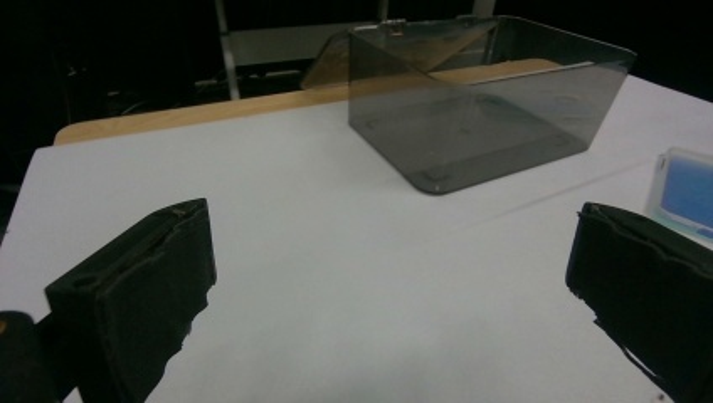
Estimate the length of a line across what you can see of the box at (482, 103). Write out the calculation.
Real size ≈ 25.9 cm
Edges: (348, 109), (612, 99)
Size in the image = √((612 - 348)² + (109 - 99)²) = 264 px
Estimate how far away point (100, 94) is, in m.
1.612
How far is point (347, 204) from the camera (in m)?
0.302
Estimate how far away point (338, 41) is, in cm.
38.5
